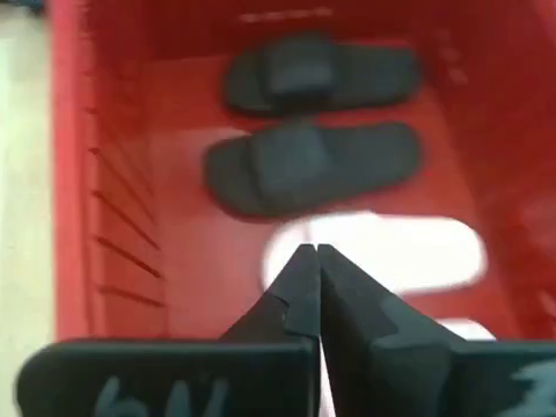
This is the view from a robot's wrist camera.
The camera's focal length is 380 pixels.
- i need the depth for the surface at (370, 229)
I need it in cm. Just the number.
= 41.3
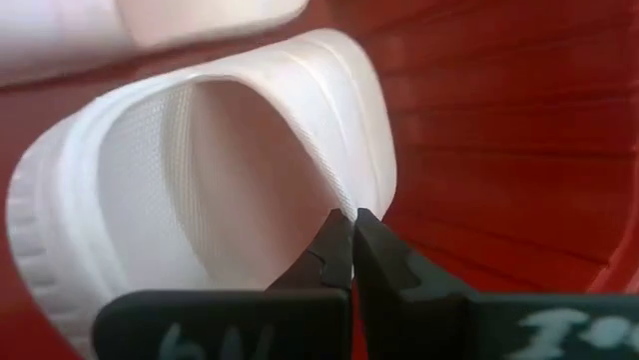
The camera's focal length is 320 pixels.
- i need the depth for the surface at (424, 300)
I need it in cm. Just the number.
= 5.5
